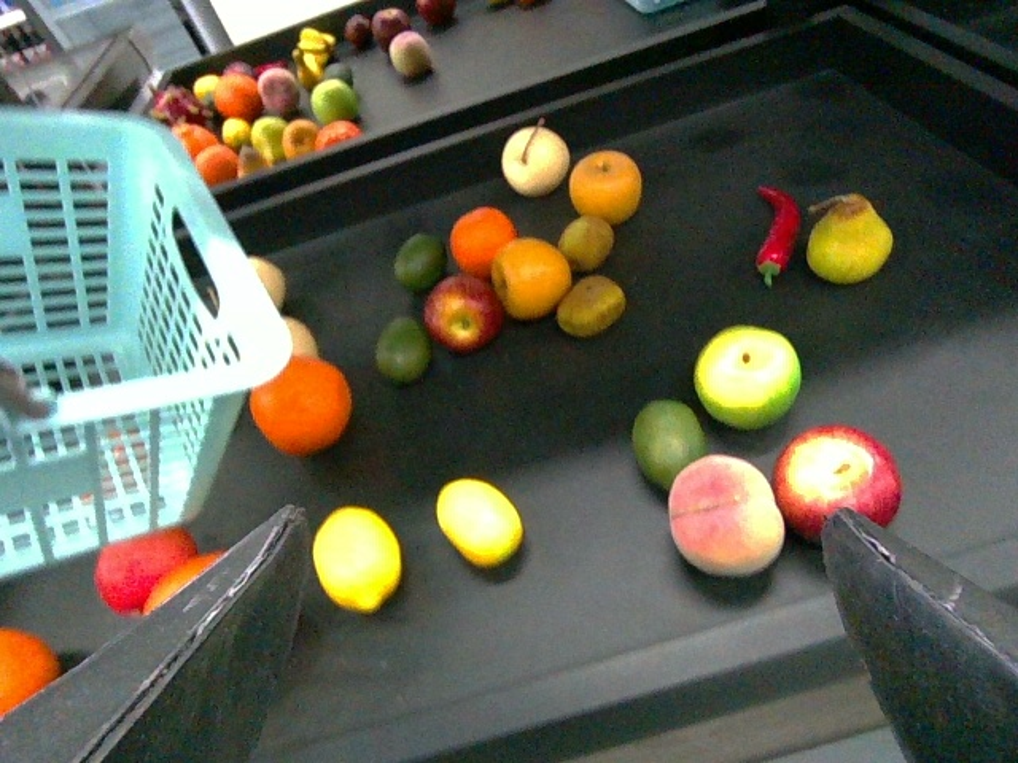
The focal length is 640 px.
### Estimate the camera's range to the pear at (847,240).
22.6 in

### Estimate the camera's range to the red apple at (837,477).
16.4 in

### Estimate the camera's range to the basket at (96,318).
22.0 in

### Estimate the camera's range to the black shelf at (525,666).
17.9 in

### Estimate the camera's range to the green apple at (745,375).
19.4 in

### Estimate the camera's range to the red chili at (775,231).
25.6 in

